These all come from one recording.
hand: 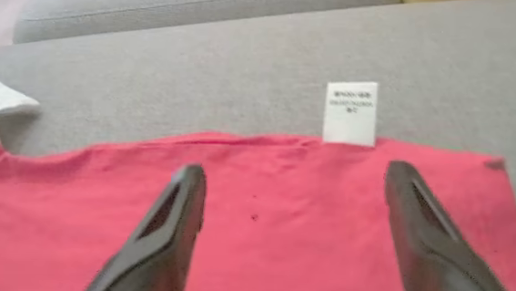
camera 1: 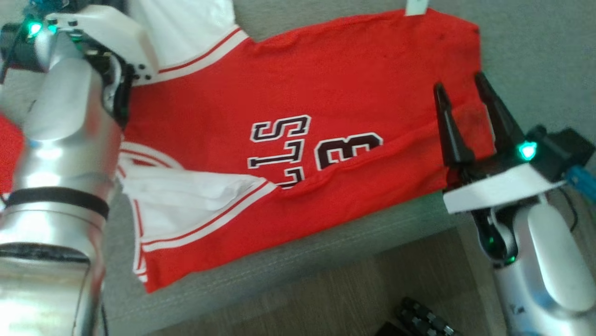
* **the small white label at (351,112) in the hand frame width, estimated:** 1 inch
